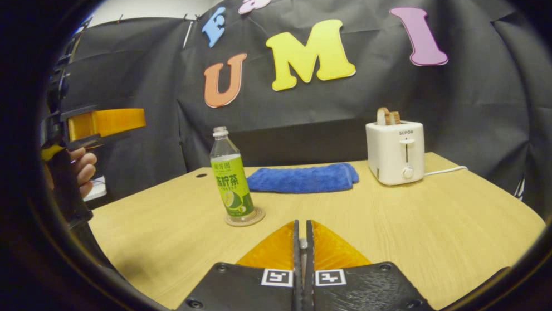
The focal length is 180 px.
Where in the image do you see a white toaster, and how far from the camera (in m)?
[395,152], 0.346 m

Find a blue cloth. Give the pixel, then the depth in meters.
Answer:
(303, 178), 0.520 meters

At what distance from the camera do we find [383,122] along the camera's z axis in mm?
434

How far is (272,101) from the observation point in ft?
2.363

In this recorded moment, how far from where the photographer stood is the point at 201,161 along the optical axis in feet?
3.386

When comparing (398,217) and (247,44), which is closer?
(398,217)

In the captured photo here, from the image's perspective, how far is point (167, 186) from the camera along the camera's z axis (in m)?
0.699

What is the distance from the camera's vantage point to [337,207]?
0.342m

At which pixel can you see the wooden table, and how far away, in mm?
(420, 228), 190 mm

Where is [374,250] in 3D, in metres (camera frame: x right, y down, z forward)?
(0.128, 0.155, 0.188)

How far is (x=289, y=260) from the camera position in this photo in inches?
3.56

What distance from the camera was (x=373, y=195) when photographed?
13.85 inches

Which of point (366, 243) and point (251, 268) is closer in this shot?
point (251, 268)

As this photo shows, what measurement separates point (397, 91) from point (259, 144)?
0.608 metres

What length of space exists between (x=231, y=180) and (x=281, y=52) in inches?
25.84

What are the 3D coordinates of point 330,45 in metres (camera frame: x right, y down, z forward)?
(0.194, -0.482, 0.545)

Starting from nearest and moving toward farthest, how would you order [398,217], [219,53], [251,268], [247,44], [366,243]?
1. [251,268]
2. [366,243]
3. [398,217]
4. [247,44]
5. [219,53]

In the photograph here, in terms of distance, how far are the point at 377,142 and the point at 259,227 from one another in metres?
0.356

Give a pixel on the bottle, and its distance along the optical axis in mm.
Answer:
(231, 183), 321 mm

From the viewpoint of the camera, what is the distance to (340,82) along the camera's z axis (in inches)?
22.17

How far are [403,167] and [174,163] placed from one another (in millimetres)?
1214
